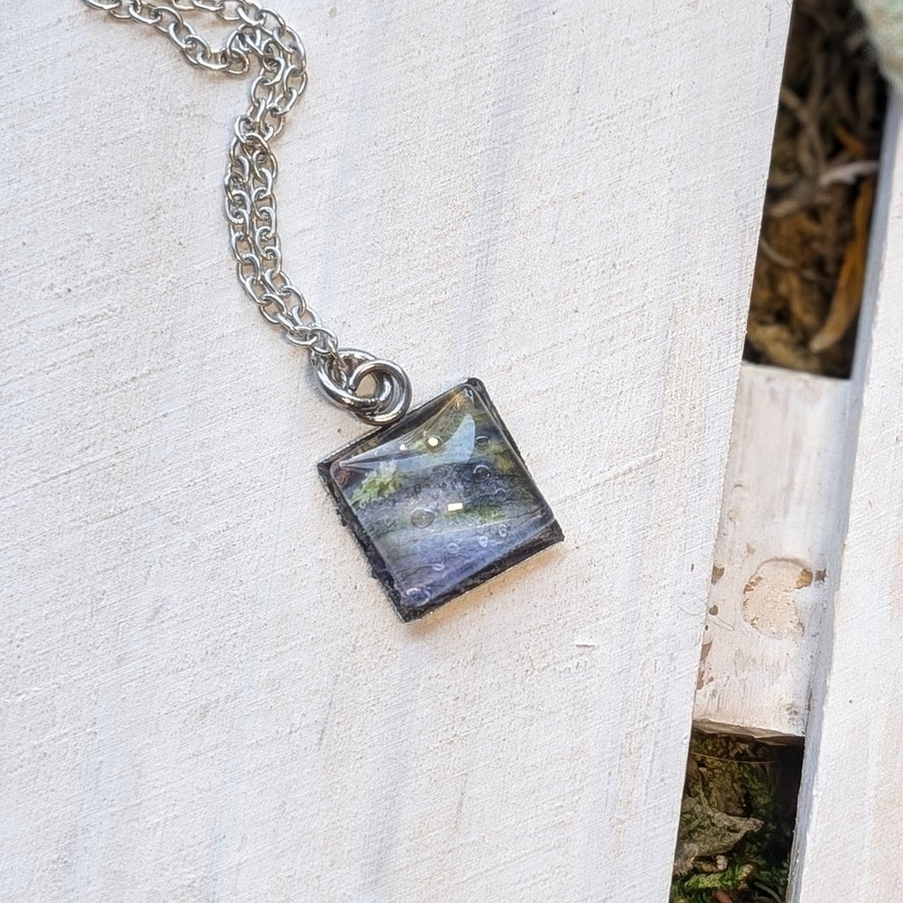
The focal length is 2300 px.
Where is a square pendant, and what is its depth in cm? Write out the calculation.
Location: (439, 501)
Edge pixels: (342, 517), (534, 483)
Size in pixels = √((534 - 342)² + (517 - 483)²) = 195 px
Actual size ≈ 1.7 cm
Distance = focal length × actual size / size in pixels = 2300 × 1.7 / 195 = 20.1 cm
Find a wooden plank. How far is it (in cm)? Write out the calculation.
Location: (773, 552)
Edge pixels: (749, 731), (801, 374)
Size in pixels = √((801 - 749)² + (731 - 374)²) = 361 px
Actual size ≈ 3.3 cm
Distance = focal length × actual size / size in pixels = 2300 × 3.3 / 361 = 21.0 cm
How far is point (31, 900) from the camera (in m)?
0.198
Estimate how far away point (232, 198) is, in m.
0.204
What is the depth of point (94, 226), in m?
0.205
